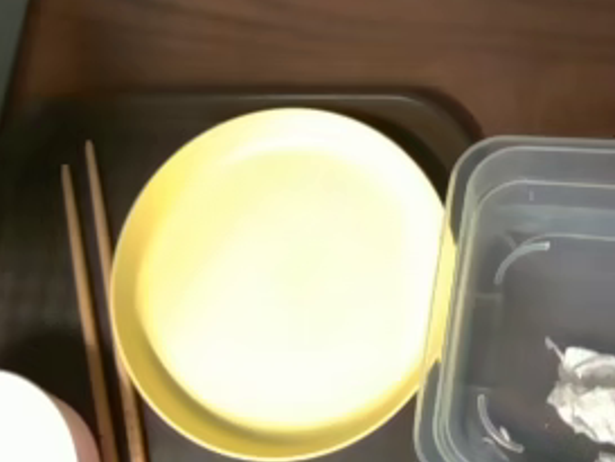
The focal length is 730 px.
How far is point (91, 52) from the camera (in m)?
0.475
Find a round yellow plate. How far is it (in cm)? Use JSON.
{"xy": [273, 267], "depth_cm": 40.0}
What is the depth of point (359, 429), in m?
0.354
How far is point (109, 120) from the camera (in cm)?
45.5
